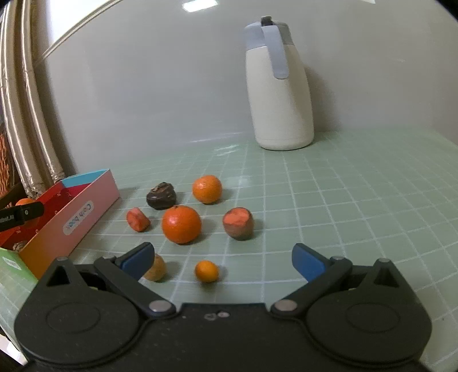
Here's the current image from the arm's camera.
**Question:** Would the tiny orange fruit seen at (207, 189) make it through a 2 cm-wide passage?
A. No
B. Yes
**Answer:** A. No

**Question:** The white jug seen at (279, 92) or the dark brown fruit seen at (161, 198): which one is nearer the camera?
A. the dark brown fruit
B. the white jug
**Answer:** A. the dark brown fruit

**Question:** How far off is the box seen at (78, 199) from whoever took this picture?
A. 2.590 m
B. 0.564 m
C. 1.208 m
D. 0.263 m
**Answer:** D. 0.263 m

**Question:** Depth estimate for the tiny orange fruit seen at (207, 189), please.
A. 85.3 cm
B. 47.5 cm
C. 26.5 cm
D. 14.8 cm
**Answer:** C. 26.5 cm

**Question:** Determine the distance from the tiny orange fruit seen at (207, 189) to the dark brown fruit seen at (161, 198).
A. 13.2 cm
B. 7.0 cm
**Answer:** B. 7.0 cm

